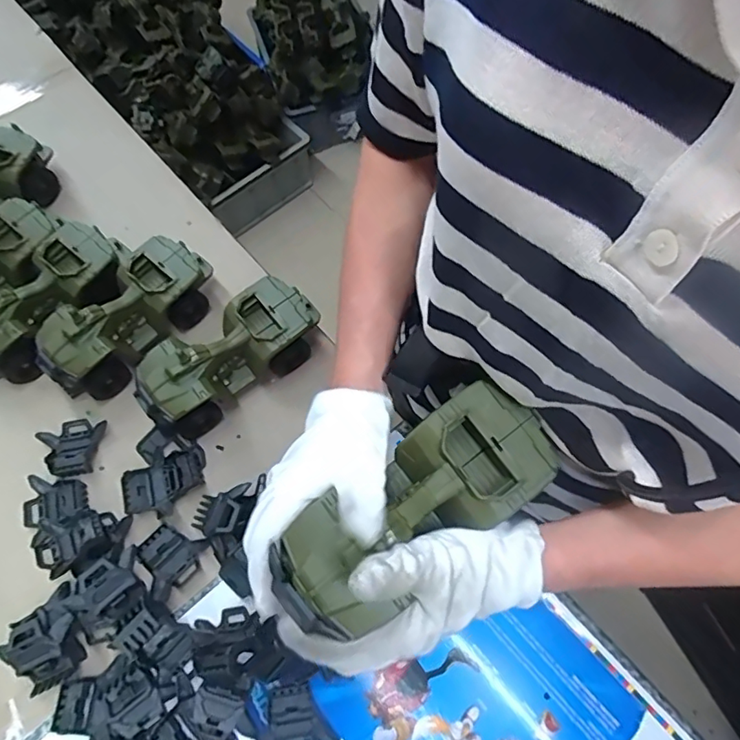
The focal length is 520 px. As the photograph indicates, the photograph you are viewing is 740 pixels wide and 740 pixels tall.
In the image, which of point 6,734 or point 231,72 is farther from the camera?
point 231,72

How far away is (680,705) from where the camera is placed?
3.451 ft

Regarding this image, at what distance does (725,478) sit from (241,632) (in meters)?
0.391

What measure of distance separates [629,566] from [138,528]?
414 millimetres

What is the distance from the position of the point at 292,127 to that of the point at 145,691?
53.44 inches

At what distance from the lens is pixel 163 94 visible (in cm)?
126.5

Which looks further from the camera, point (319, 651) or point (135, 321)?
point (135, 321)

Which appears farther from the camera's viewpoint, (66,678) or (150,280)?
(150,280)

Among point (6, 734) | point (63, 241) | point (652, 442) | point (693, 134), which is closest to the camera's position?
point (693, 134)

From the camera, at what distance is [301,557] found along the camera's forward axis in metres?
0.303

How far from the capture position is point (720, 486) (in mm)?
243

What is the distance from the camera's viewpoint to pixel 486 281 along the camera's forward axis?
0.863 ft

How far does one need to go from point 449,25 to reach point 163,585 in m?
0.479

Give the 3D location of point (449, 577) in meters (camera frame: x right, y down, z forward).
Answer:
(0.046, 0.119, 0.298)

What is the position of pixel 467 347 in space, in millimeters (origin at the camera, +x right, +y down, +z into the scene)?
(61, -14, 326)

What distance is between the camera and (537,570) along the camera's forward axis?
31.6cm

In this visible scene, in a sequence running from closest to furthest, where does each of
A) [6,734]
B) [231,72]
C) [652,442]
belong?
[652,442]
[6,734]
[231,72]

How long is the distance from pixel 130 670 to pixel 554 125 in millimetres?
490

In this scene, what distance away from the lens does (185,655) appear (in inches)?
17.76

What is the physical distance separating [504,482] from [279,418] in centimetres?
28.4

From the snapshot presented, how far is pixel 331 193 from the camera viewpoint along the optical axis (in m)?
1.618

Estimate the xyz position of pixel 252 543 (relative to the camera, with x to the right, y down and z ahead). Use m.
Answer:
(-0.071, 0.105, 0.315)

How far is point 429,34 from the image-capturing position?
0.824 ft
